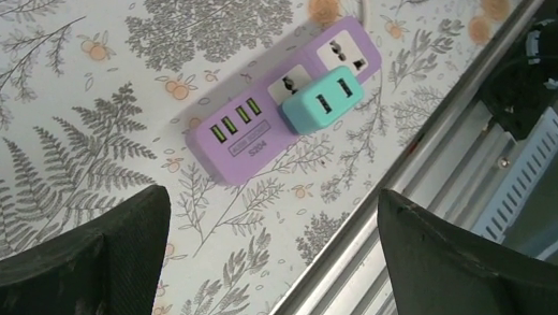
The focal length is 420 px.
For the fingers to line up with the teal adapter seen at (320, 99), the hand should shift 2.9 centimeters right.
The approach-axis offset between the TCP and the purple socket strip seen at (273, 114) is 12.0 centimeters.
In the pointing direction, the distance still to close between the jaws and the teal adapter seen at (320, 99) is 10.4 centimeters.
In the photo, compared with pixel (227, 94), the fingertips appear lower.
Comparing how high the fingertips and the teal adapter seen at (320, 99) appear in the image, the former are lower.
